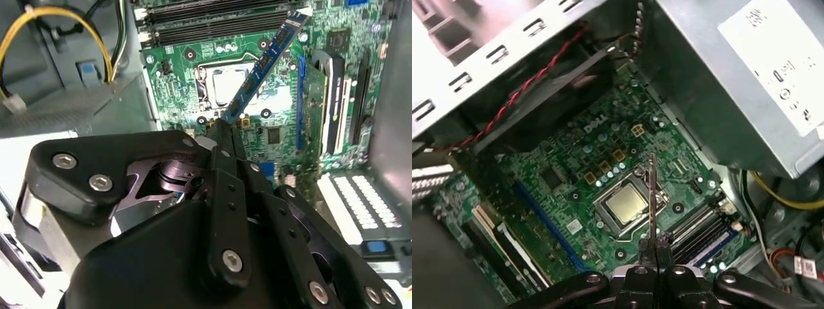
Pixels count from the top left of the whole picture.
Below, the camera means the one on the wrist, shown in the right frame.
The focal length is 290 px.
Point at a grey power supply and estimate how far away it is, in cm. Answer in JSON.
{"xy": [754, 67], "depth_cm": 16.2}
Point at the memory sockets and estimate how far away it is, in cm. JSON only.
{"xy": [699, 225], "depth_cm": 29.4}
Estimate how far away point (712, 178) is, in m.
0.30
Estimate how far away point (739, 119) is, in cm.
17.1
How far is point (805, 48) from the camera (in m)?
0.16
